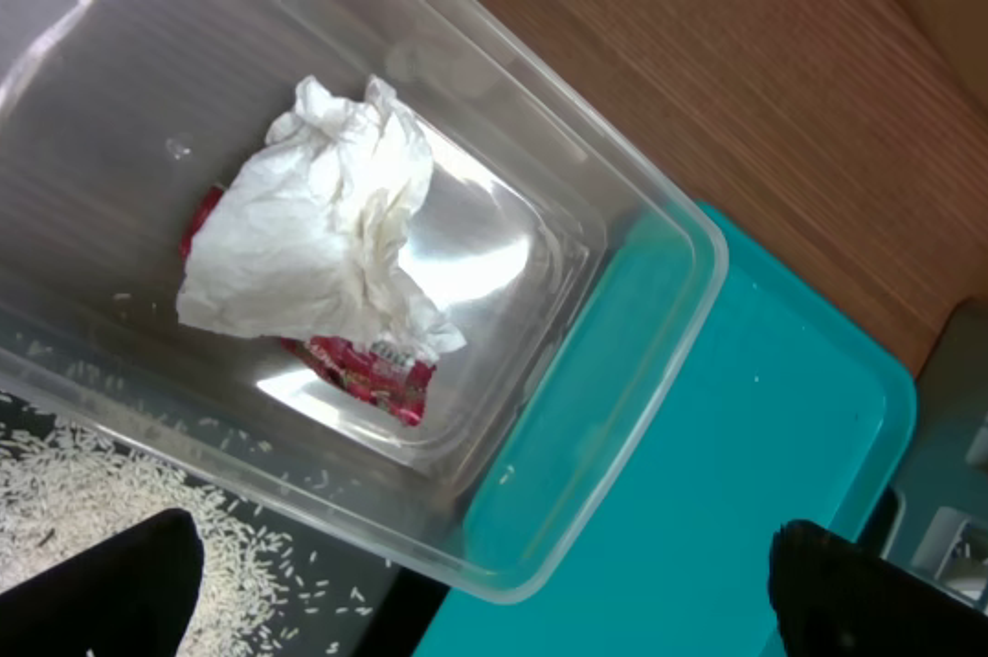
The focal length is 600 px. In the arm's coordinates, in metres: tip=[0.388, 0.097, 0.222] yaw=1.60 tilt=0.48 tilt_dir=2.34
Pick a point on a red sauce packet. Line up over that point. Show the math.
Red sauce packet: at (379, 375)
Going straight down, the gripper lands at: (341, 353)
Offset right in the image ≈ 0.017 m
Offset up in the image ≈ -0.011 m
Image right, in the arm's axes = (cos(yaw), sin(yaw)) = (cos(1.60), sin(1.60)) = (-0.029, 1.000)
Image up, in the arm's axes = (-sin(yaw), cos(yaw)) = (-1.000, -0.029)
Move = offset right × image right + offset up × image up = 0.017 × (-0.029, 1.000) + (-0.011) × (-1.000, -0.029) = (0.011, 0.017) m
New position = tip + move = (0.388, 0.097) + (0.011, 0.017) = (0.399, 0.114) m
Length of the move = √(0.011² + 0.017²) = 0.02025 m
Lined up to begin with (within 0.02 m)? 0.02025 ≥ 0.02, so no
